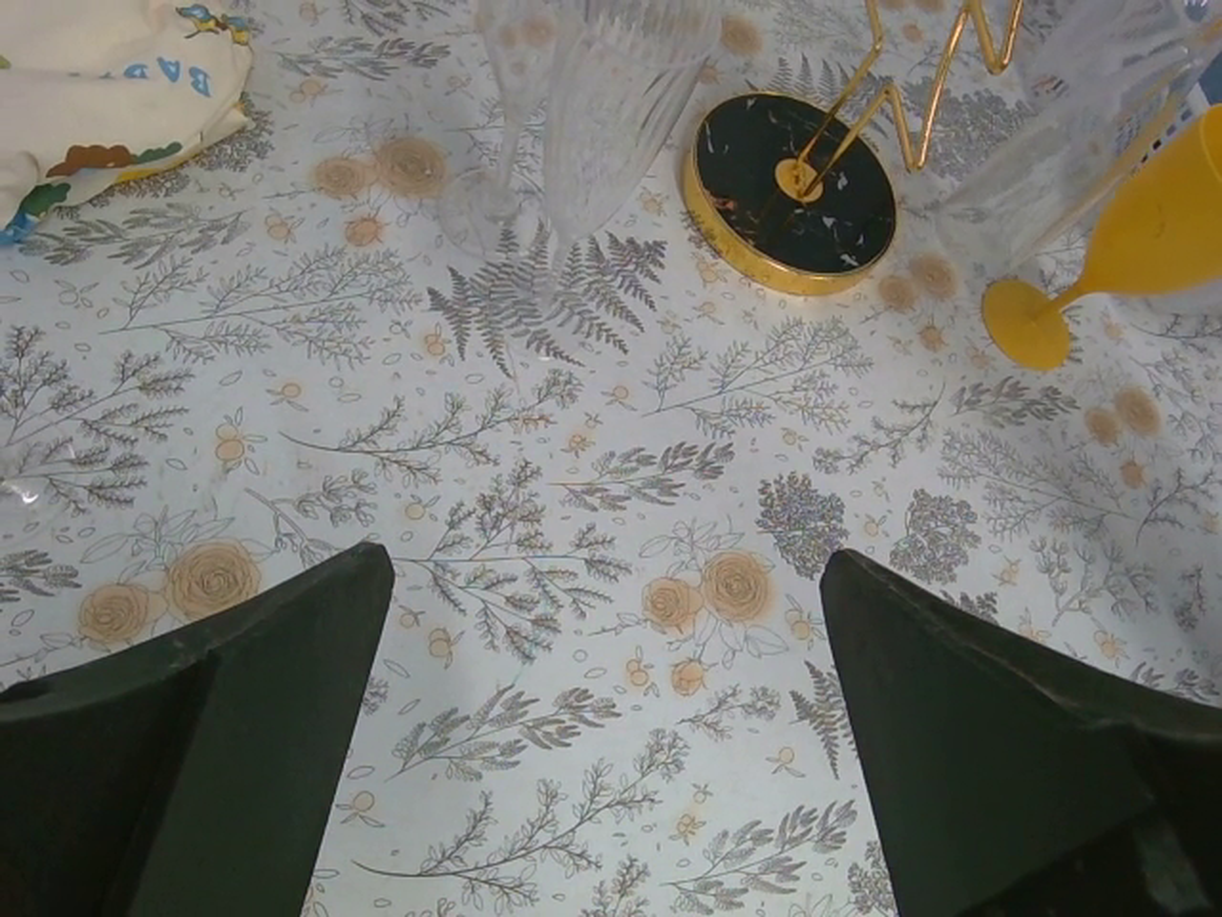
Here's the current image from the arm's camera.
> To centre the yellow goblet by extending the frame, which side should I extend, left or right?
right
> Is the yellow goblet lost if only the left half of the frame is kept?
yes
